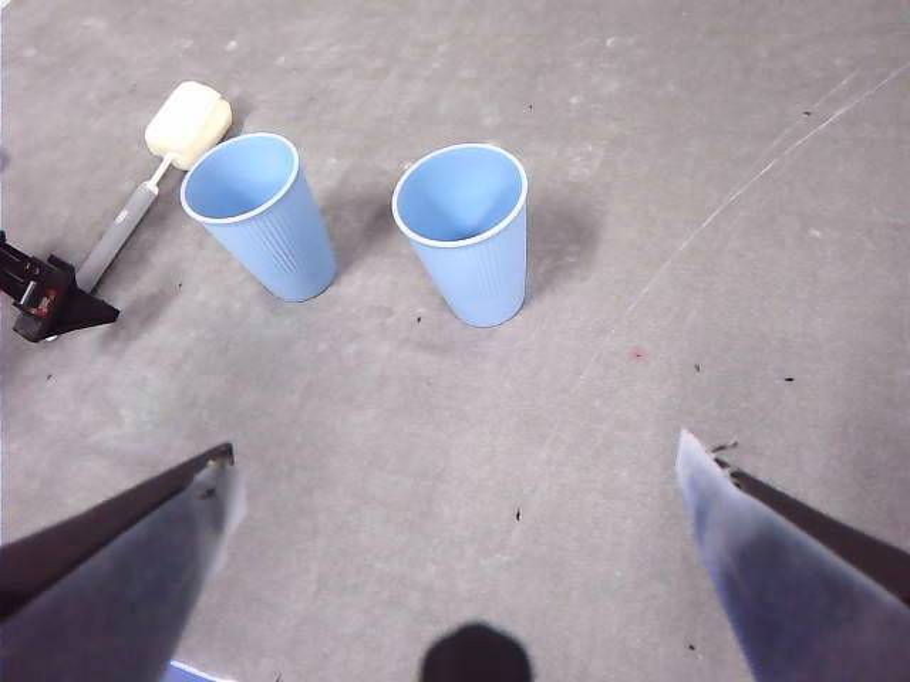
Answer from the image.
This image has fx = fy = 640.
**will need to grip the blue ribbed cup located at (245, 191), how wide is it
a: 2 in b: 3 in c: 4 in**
b: 3 in

